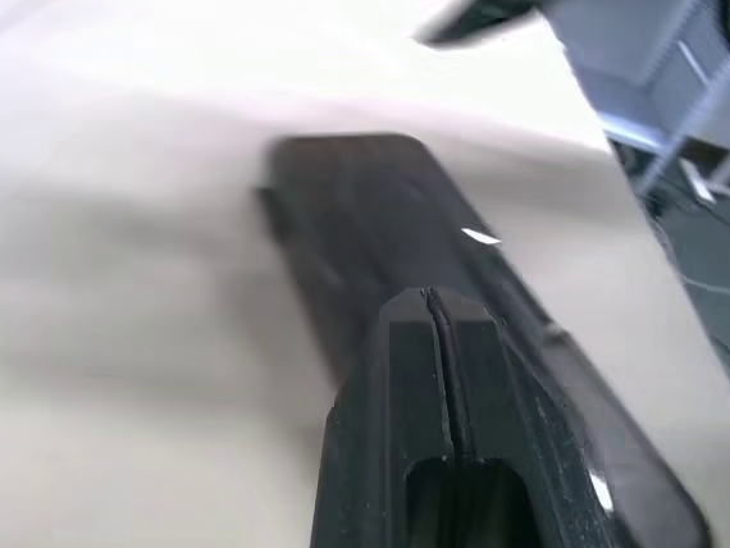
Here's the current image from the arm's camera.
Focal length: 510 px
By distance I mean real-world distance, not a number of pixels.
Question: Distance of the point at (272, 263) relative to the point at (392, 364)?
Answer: 13.1 centimetres

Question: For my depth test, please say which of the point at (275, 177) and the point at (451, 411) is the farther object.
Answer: the point at (275, 177)

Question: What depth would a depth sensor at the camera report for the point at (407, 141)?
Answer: 23.7 centimetres

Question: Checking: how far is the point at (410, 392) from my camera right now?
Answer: 6.4 centimetres

